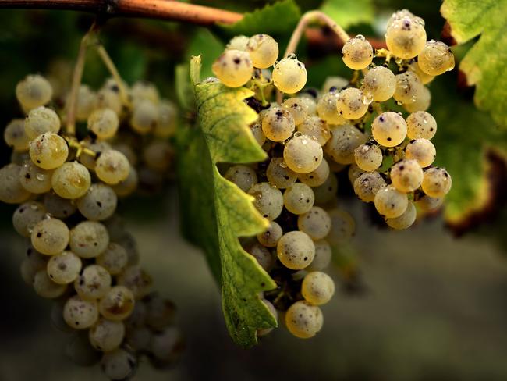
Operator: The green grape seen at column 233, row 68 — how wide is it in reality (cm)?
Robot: Approx. 1.5 cm
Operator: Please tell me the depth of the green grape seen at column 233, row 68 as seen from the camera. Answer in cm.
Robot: Approx. 29.8 cm
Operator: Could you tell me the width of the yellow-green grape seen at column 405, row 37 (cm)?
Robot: Approx. 1.5 cm
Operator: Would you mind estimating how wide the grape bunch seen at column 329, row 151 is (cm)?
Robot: Approx. 9.9 cm
